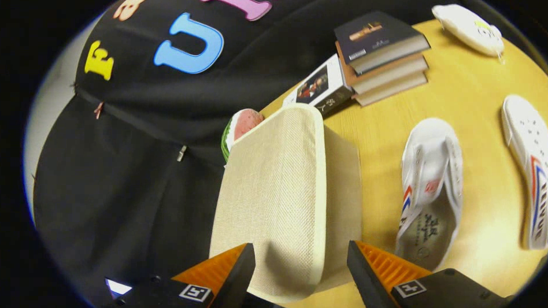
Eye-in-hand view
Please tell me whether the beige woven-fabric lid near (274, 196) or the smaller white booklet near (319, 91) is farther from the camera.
The smaller white booklet.
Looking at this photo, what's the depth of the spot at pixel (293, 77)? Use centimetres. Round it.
78 cm.
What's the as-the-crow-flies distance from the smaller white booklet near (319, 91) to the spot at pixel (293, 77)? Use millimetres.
420 mm.
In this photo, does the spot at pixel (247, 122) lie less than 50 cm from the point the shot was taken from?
No.
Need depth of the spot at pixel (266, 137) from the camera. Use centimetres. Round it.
28 cm.
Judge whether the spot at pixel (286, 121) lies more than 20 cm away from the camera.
Yes.
